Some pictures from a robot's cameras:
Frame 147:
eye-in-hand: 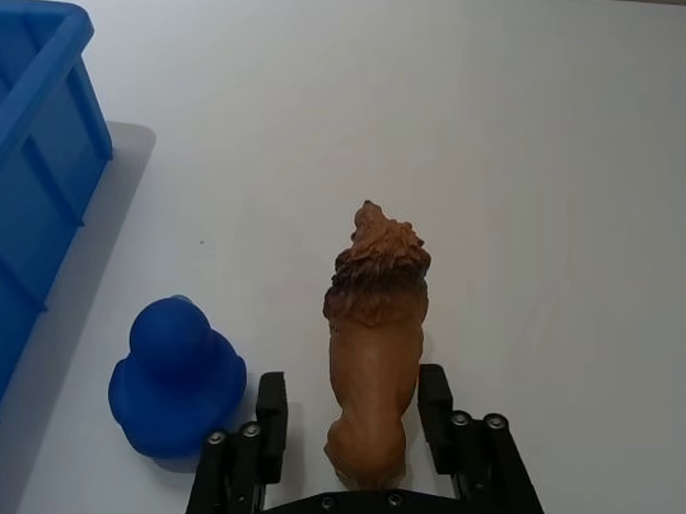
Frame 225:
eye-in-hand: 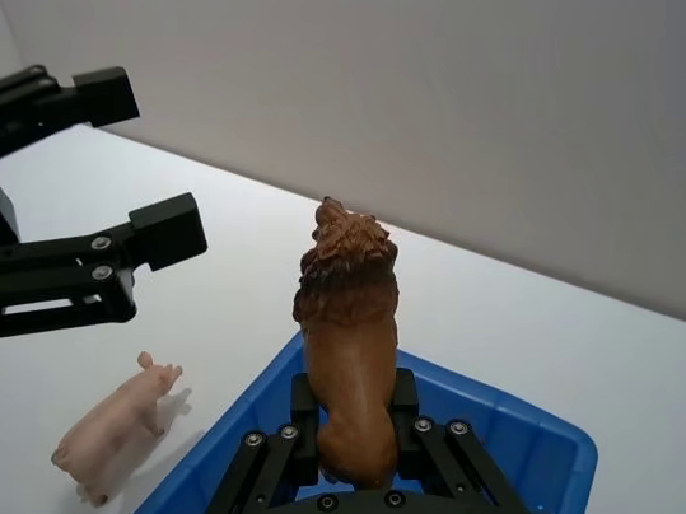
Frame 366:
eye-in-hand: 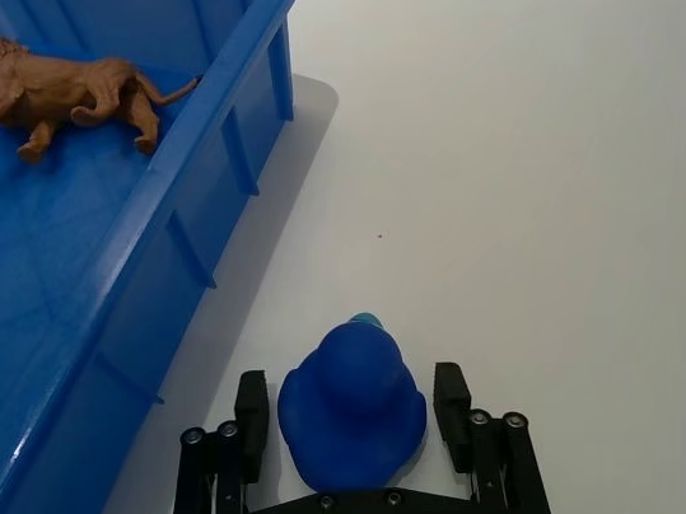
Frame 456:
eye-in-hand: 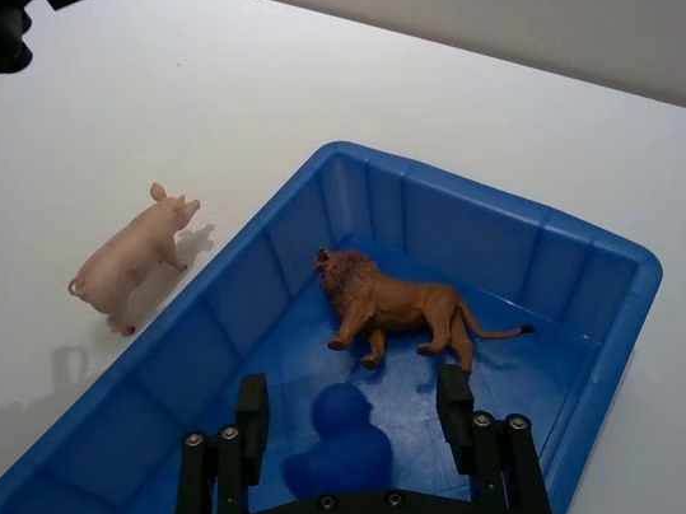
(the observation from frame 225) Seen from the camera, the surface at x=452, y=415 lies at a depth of 29.4 cm.
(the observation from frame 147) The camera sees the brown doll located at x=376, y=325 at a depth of 16.4 cm.
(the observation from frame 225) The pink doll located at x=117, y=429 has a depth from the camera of 30.1 cm.
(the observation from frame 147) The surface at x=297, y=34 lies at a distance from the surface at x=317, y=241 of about 19.3 cm.
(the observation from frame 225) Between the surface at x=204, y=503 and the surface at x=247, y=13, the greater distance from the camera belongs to the surface at x=247, y=13.
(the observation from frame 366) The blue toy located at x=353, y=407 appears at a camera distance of 14.0 cm.
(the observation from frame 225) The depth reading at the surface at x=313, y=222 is 55.5 cm.
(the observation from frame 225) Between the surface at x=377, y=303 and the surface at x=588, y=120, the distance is 32.9 cm.
